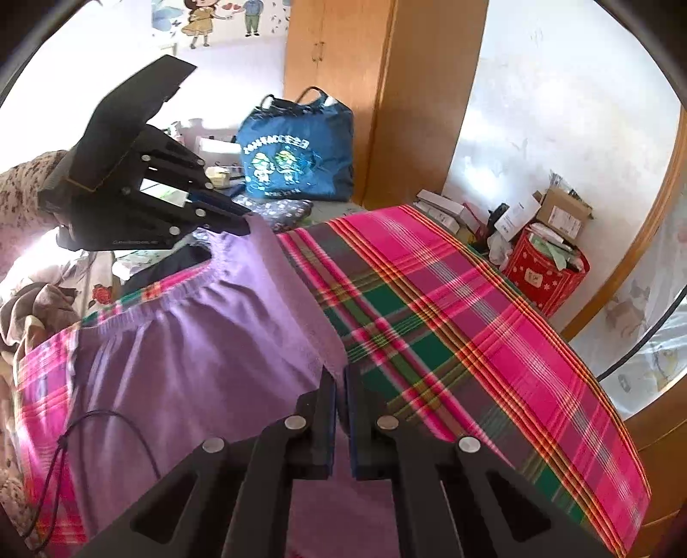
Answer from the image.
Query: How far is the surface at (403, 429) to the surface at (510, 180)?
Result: Roughly 125.1 centimetres in a straight line.
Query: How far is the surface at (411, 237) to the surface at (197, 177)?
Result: Roughly 29.5 centimetres in a straight line.
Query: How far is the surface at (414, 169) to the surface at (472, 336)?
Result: Roughly 101.9 centimetres in a straight line.
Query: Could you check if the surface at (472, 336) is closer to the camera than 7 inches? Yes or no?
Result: No.
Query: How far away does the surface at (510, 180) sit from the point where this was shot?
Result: Maybe 90.4 centimetres.
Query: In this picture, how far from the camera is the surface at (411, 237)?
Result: The camera is 37.0 centimetres from the surface at (411, 237).
